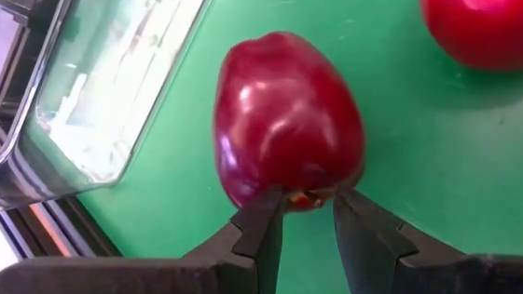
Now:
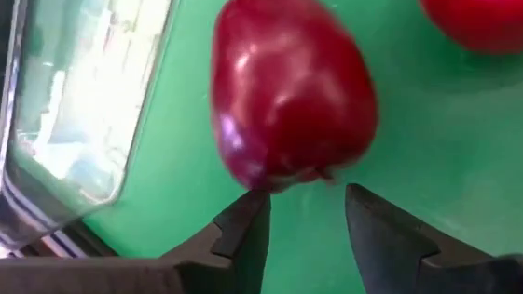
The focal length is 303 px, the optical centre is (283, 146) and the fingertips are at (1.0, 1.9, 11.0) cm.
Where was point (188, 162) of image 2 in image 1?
[192, 154]
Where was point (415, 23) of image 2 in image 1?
[420, 42]
